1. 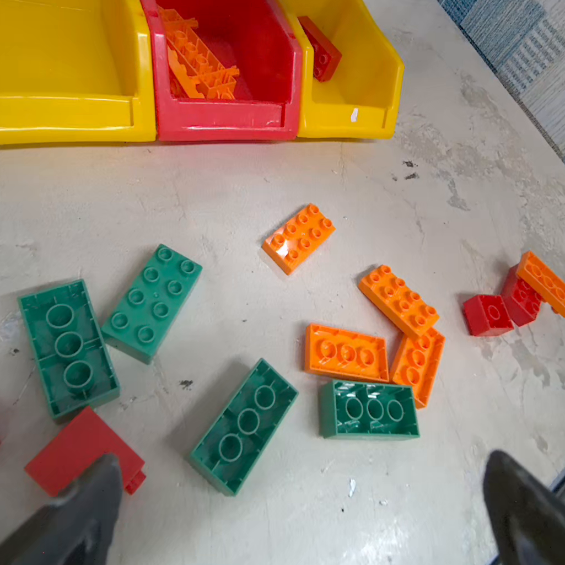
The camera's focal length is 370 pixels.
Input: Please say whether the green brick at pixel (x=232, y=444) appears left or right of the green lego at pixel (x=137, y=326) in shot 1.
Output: right
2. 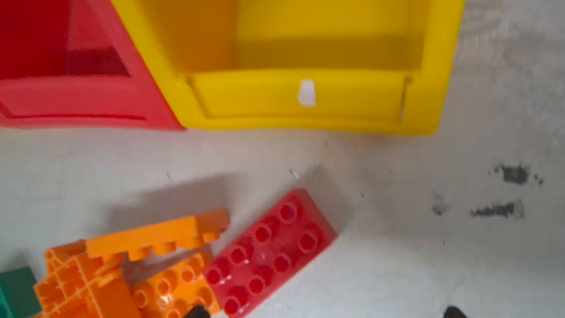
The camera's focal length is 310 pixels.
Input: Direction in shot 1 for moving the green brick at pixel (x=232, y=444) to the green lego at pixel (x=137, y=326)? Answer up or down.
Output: up
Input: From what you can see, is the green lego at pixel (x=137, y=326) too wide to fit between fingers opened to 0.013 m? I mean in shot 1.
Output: yes
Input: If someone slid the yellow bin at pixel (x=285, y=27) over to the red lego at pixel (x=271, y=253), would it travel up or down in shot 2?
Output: down
